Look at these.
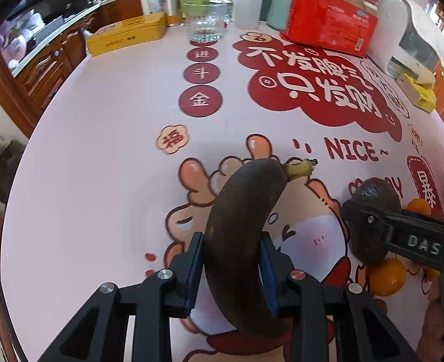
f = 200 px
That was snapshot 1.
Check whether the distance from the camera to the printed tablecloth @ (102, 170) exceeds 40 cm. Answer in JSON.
{"estimate": false}
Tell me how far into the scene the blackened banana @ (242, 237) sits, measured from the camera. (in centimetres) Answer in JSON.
{"estimate_cm": 10.2}
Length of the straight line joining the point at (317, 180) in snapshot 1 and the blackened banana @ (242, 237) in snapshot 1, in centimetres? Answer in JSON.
{"estimate_cm": 12.6}
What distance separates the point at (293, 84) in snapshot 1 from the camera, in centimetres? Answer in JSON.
{"estimate_cm": 26.1}
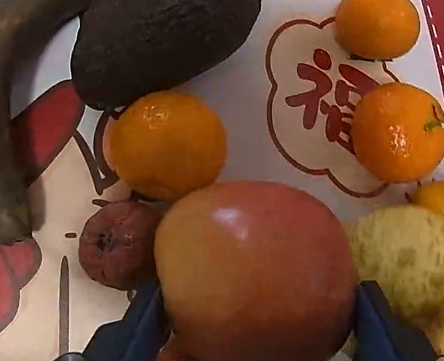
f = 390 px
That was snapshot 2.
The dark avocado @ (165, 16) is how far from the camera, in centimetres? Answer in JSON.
{"estimate_cm": 11.8}
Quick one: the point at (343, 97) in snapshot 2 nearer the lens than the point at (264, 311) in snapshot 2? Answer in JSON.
{"estimate": false}
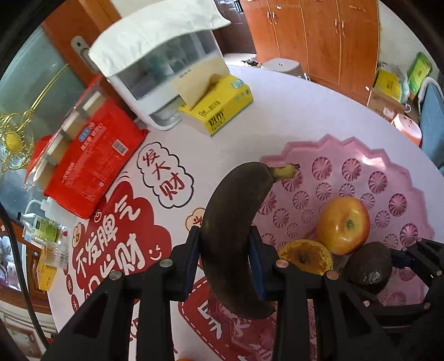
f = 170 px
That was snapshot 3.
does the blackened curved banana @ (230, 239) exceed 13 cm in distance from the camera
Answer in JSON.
{"estimate": false}
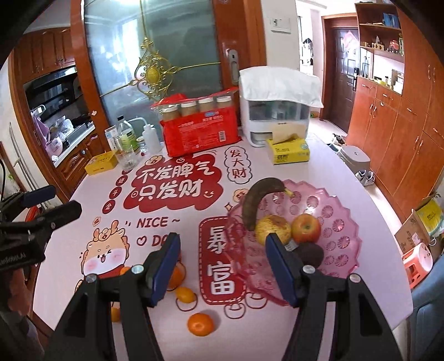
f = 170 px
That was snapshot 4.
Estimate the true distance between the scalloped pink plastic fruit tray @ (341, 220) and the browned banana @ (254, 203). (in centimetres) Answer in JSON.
{"estimate_cm": 20.3}
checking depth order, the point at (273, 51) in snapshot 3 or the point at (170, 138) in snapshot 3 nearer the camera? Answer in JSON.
{"estimate": "point at (170, 138) in snapshot 3"}
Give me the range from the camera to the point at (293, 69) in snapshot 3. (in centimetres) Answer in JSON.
{"estimate_cm": 91.1}
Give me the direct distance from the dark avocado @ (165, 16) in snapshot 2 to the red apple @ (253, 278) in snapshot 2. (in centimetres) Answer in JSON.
{"estimate_cm": 8.5}
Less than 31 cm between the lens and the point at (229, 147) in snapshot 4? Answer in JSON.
{"estimate": false}
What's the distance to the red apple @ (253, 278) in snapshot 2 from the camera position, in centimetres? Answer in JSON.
{"estimate_cm": 10.0}
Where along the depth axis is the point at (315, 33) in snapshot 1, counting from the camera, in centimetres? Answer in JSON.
{"estimate_cm": 30.9}
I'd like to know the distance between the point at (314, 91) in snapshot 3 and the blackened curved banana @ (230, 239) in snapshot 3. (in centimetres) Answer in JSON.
{"estimate_cm": 39.2}
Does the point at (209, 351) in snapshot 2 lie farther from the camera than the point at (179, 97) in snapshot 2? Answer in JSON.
{"estimate": false}
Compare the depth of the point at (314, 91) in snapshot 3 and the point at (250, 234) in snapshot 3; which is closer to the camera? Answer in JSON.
{"estimate": "point at (250, 234) in snapshot 3"}
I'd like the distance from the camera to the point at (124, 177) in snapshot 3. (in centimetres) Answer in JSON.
{"estimate_cm": 36.8}
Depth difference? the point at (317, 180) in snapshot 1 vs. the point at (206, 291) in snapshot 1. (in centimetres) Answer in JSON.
{"estimate_cm": 4.9}
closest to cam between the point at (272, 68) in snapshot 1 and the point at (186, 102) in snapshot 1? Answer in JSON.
{"estimate": "point at (186, 102) in snapshot 1"}
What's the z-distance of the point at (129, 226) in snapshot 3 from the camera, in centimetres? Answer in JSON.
{"estimate_cm": 29.6}
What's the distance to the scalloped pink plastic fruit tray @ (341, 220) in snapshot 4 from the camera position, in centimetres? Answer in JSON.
{"estimate_cm": 30.0}
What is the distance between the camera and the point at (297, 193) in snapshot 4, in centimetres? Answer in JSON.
{"estimate_cm": 37.3}
